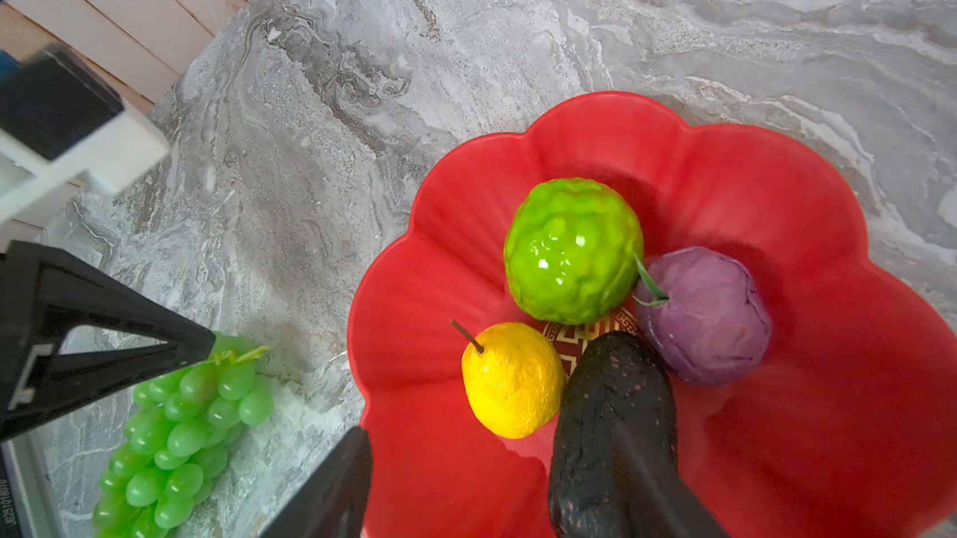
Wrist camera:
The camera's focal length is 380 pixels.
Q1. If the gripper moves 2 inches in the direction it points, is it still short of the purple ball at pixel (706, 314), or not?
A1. Yes

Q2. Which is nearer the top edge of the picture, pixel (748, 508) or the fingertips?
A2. The fingertips

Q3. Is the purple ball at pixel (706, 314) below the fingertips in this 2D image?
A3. No

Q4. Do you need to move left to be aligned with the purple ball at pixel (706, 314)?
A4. No

